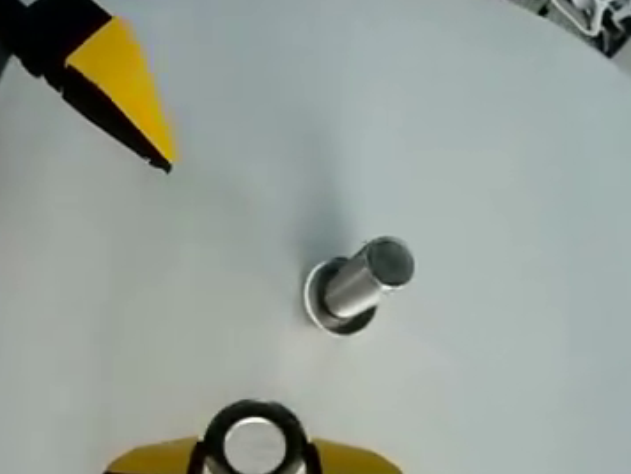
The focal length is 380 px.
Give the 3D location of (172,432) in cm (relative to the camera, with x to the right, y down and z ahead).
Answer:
(-6.0, 8.5, 13.9)

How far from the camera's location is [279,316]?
0.168 metres

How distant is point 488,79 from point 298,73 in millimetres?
167

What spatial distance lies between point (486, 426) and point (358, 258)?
0.437 feet

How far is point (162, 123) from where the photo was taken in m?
0.103

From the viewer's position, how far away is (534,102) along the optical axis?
0.282 m

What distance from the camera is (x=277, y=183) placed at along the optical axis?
0.631ft

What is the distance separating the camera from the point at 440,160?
0.224 metres

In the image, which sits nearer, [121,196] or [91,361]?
[91,361]

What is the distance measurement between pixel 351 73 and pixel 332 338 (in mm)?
169

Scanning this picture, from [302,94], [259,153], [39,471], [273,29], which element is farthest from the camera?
[273,29]

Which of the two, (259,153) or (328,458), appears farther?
(259,153)

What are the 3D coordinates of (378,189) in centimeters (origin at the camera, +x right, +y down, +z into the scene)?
(3.5, -2.6, 20.5)

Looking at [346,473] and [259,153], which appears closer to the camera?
[346,473]

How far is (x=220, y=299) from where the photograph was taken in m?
0.165

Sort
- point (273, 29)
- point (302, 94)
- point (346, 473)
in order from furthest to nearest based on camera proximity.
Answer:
point (273, 29)
point (302, 94)
point (346, 473)

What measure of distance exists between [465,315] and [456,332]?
0.012 metres

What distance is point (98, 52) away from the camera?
86 millimetres

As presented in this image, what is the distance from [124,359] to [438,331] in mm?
154

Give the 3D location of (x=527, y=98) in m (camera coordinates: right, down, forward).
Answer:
(0.193, -0.125, 0.281)

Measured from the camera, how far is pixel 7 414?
0.392 feet

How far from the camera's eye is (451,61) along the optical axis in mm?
269

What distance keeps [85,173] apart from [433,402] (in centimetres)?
21.7
